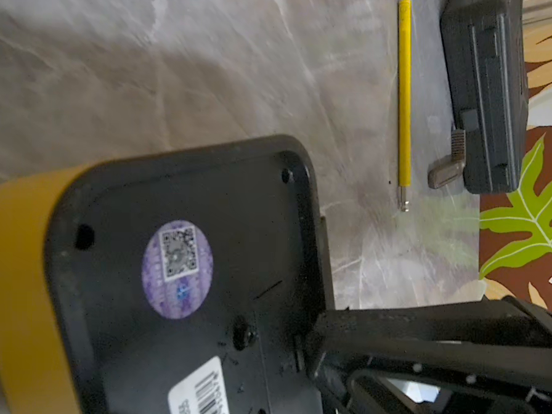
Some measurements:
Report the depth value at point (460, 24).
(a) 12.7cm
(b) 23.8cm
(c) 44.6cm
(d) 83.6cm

(c) 44.6cm

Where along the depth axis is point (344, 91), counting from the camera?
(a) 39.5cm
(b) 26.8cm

(b) 26.8cm

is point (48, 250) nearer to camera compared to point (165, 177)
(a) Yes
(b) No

(a) Yes

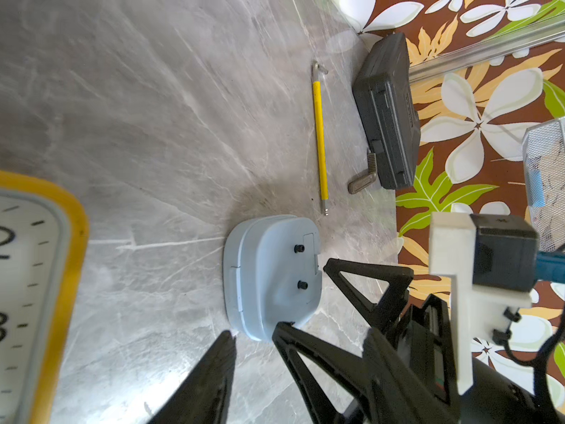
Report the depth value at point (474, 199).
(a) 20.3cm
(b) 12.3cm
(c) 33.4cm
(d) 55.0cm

(d) 55.0cm

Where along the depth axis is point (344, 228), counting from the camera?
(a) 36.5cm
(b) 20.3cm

(a) 36.5cm

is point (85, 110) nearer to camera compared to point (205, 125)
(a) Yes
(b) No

(a) Yes

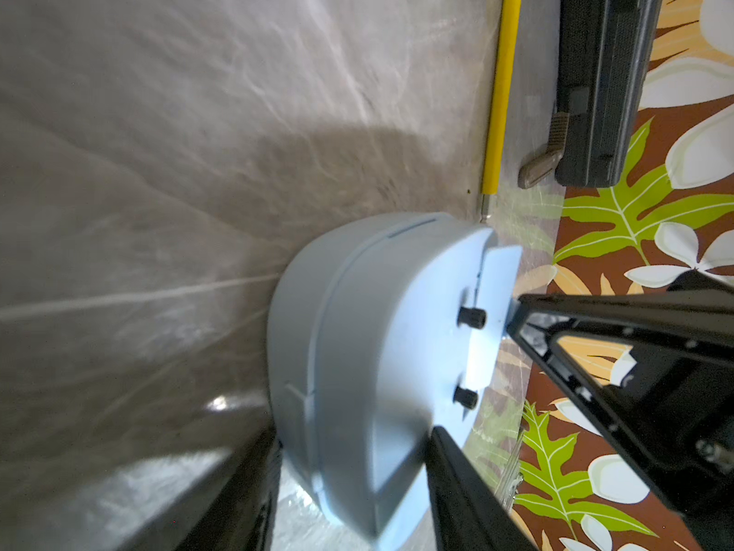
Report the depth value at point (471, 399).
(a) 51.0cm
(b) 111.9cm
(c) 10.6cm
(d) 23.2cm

(c) 10.6cm

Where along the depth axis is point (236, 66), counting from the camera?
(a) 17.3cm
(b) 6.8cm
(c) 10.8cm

(b) 6.8cm

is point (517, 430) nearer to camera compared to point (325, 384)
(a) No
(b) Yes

(a) No

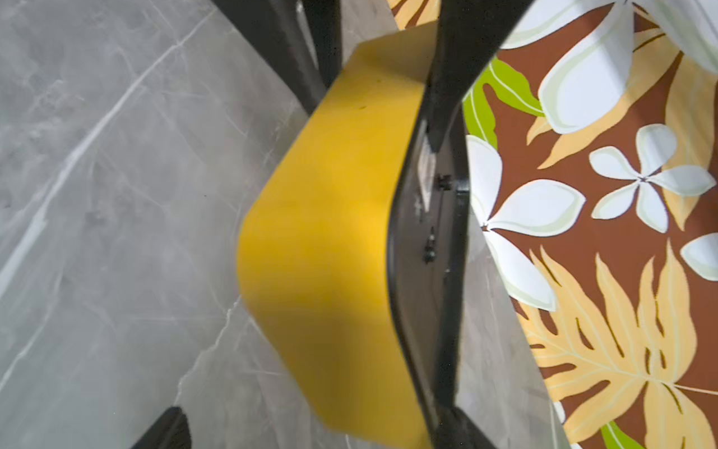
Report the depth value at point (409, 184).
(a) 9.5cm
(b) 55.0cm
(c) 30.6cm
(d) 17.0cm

(a) 9.5cm

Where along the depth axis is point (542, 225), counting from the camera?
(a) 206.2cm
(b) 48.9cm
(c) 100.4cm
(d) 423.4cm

(b) 48.9cm

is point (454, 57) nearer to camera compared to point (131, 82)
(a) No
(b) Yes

(b) Yes

